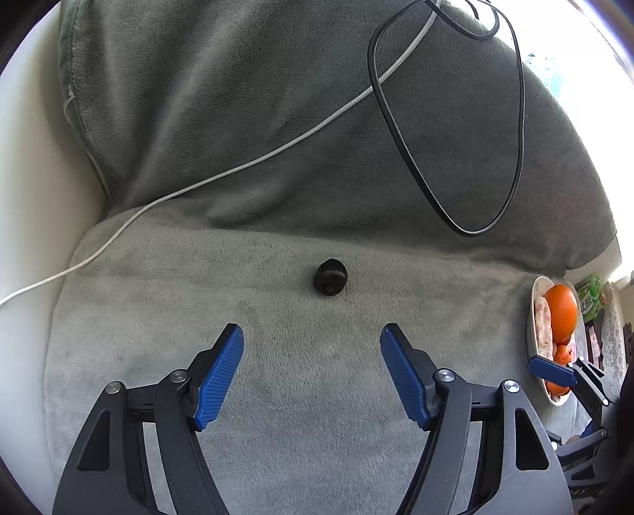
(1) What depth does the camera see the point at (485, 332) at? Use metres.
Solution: ~0.189 m
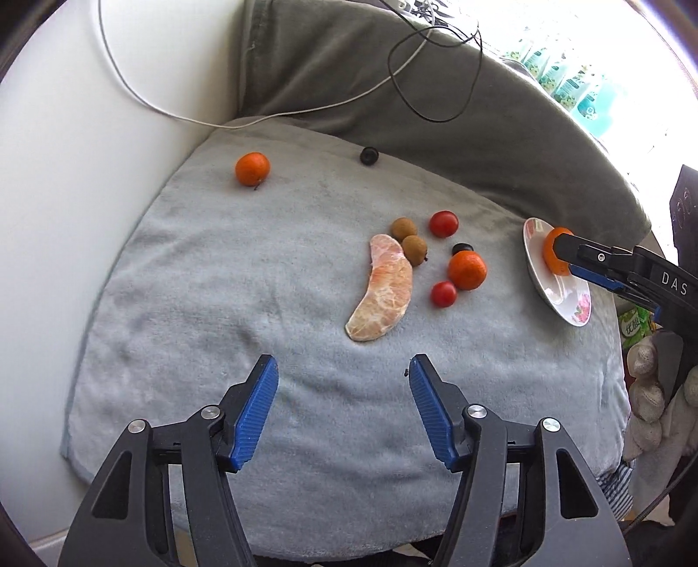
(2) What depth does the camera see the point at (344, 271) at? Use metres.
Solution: ~0.244 m
